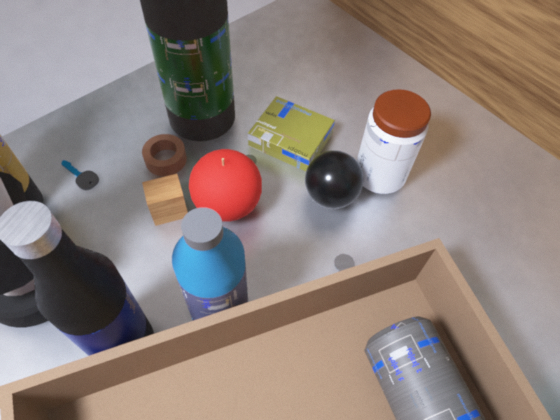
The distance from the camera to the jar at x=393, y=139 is 0.49 m.
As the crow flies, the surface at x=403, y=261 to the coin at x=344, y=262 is 0.09 m.
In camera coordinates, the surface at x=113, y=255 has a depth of 0.52 m.
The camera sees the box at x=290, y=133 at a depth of 0.59 m.
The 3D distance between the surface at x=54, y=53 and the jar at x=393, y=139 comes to 1.56 m.
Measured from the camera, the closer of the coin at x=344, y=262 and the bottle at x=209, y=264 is the bottle.
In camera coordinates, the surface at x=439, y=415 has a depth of 0.38 m.
